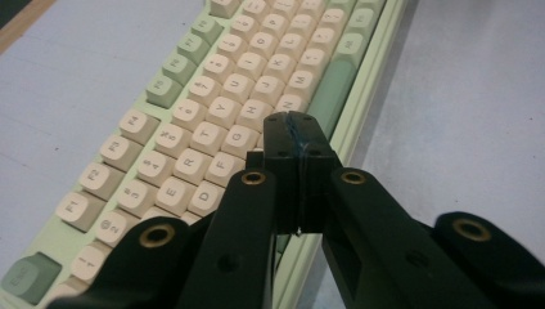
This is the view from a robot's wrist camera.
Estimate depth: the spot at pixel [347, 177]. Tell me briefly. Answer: Somewhere near 8 cm.
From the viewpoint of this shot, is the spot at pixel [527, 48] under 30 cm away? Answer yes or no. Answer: yes
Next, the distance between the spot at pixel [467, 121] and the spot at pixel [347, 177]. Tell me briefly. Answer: 13 cm or so.
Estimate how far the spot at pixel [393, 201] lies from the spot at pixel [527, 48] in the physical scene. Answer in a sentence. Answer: That's roughly 19 cm.
